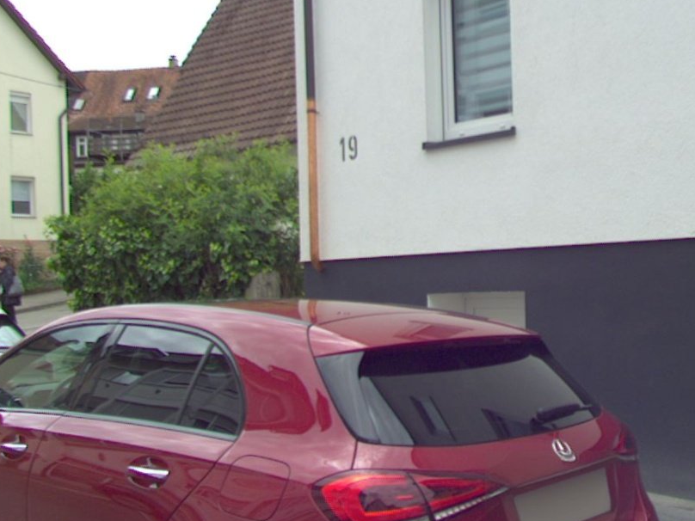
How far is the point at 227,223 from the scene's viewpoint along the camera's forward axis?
8.92 meters

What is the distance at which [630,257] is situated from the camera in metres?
5.27

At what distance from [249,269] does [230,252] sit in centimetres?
25

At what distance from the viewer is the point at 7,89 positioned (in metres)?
33.4

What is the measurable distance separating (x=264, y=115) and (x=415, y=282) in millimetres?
16133

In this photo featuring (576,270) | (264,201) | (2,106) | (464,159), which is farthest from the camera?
(2,106)

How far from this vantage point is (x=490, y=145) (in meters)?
6.15

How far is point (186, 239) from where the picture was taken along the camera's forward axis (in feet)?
30.6

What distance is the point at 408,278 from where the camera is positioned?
6.76m

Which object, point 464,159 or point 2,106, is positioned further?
point 2,106

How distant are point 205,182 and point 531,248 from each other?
15.7 feet

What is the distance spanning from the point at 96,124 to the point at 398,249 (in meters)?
45.9

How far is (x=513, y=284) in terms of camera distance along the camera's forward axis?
598 cm

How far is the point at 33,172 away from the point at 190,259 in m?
26.7

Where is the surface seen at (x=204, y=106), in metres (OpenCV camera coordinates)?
(-3.84, -4.10, 24.26)

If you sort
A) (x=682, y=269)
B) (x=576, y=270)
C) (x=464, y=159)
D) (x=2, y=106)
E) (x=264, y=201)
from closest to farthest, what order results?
(x=682, y=269) < (x=576, y=270) < (x=464, y=159) < (x=264, y=201) < (x=2, y=106)

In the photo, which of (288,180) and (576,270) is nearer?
(576,270)

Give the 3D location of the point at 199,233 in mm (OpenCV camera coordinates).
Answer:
(-1485, -263, 9046)

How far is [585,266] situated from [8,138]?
1234 inches

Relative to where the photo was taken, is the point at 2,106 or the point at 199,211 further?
the point at 2,106

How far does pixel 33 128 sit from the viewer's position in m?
34.0

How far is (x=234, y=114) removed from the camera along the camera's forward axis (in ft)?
76.1

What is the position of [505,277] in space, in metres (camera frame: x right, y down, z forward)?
(1.13, 0.12, 6.03)
